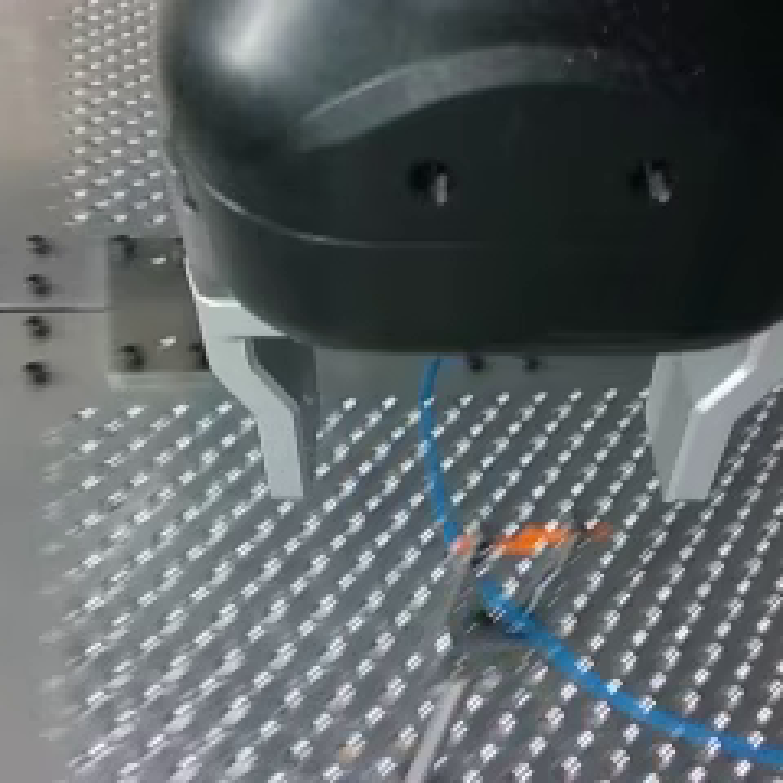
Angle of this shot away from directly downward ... 44°
